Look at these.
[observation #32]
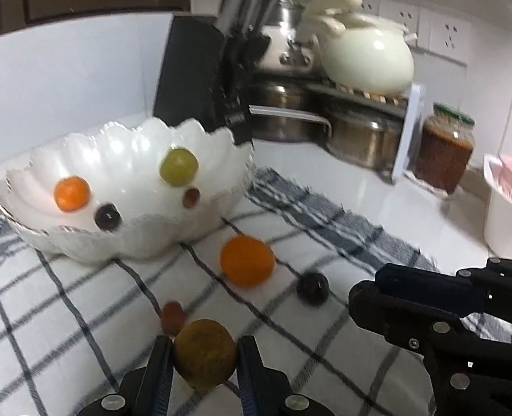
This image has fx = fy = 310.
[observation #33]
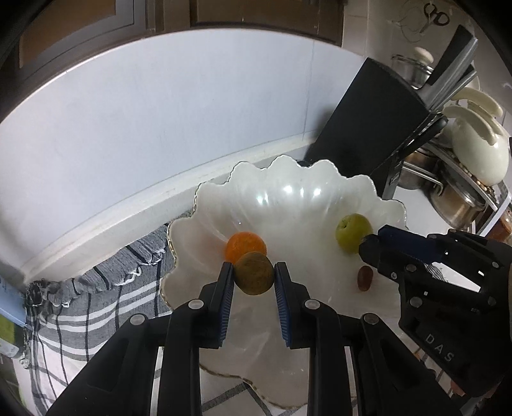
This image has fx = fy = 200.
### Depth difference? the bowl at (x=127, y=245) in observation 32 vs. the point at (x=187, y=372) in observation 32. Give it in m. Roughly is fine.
0.13

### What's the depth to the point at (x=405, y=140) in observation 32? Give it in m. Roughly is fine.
0.43

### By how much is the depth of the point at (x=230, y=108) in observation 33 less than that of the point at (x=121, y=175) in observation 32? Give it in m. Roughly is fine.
0.17

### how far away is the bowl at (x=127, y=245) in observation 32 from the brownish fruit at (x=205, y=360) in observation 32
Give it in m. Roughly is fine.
0.15

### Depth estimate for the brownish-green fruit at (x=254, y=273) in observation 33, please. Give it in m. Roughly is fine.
0.11

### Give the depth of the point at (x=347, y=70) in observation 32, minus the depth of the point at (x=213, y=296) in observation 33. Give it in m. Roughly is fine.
0.35

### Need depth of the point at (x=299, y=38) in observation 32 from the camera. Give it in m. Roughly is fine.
0.46

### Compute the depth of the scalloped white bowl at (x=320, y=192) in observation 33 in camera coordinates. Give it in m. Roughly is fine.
0.26

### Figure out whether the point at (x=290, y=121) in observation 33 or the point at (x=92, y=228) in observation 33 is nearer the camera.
point at (x=92, y=228) in observation 33

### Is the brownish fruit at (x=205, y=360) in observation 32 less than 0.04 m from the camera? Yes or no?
No.

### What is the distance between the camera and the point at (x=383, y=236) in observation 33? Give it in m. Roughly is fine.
0.13

